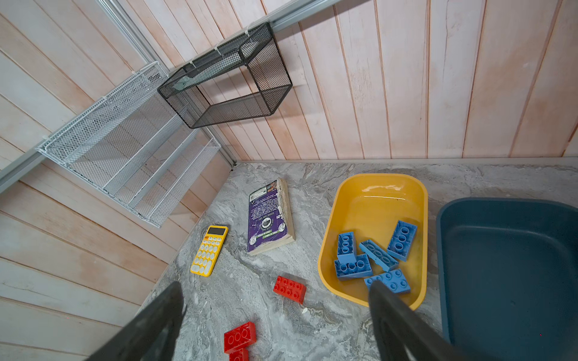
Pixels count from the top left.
how far the blue lego near (354, 269) from gripper fingers
Use centimeters.
=> 34.2 cm
how far the yellow tub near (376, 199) from gripper fingers
Use centimeters.
=> 43.8 cm
how far the blue brick near (404, 233) from gripper fingers
Use centimeters.
=> 37.3 cm
